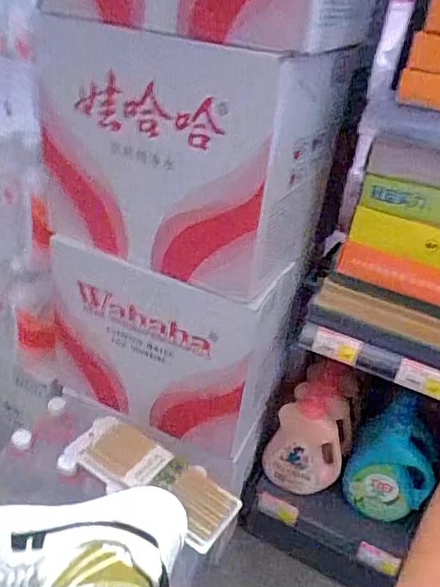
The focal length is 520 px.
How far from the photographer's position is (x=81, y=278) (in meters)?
0.836

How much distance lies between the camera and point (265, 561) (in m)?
1.038

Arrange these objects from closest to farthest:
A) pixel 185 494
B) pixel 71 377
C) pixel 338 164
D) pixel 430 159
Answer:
pixel 430 159 → pixel 185 494 → pixel 71 377 → pixel 338 164

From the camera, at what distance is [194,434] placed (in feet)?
2.942

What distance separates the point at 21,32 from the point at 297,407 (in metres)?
0.761

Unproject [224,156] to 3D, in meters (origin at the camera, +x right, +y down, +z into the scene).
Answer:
(0.006, -0.174, 0.671)

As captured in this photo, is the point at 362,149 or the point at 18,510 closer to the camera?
the point at 18,510

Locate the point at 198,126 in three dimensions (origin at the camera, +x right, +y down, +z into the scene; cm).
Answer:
(-2.7, -20.5, 64.6)

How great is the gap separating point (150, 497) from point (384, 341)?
46.8cm

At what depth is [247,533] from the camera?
104.7cm

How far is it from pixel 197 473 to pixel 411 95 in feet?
2.021

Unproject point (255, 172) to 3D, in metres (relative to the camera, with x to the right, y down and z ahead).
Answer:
(0.045, -0.154, 0.673)

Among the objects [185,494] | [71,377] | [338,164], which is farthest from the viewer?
[338,164]

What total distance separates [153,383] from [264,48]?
544mm

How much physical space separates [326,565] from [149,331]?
589mm

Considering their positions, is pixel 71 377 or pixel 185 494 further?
pixel 71 377

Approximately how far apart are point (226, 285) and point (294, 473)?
0.463 meters

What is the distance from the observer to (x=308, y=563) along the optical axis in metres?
1.027

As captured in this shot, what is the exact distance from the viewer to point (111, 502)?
0.528 m

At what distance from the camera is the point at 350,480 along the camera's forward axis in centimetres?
98.8

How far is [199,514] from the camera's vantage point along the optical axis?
765 mm

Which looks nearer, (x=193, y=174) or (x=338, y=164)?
(x=193, y=174)

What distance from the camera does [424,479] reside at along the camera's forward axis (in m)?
0.964
